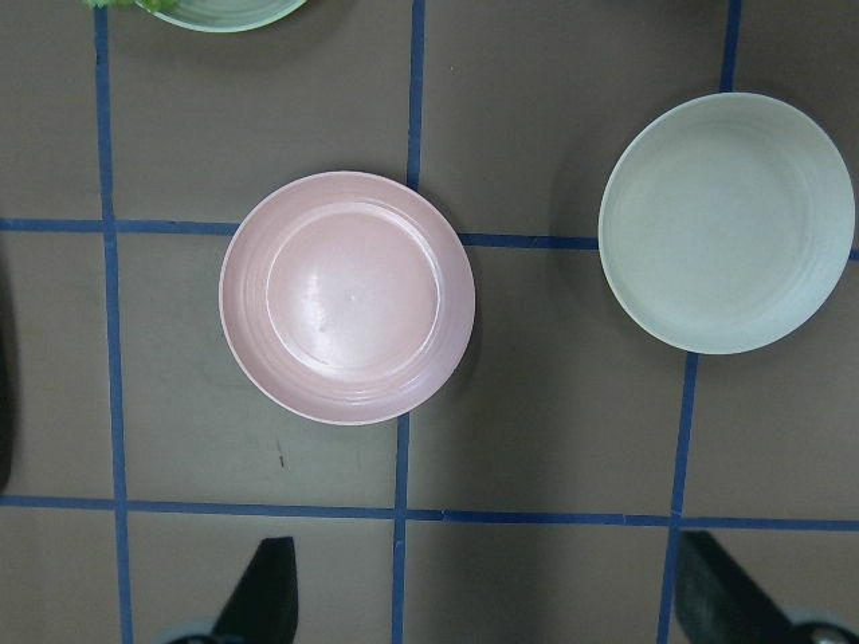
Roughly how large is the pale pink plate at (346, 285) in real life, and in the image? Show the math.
Actual size: about 20.2 cm
Opposite edges: (220, 297), (474, 297)
Apparent size = 474 - 220 = 254 px
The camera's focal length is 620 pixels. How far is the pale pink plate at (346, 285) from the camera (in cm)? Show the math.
Depth = focal length * actual size / apparent size = 620 * 20.2 / 254 = 49.3 cm
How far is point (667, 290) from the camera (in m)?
0.508
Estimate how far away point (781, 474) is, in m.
0.544
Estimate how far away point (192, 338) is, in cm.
51.8
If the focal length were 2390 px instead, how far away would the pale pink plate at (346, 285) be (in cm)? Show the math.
Depth = focal length * actual size / apparent size = 2390 * 20.2 / 254 = 190.1 cm
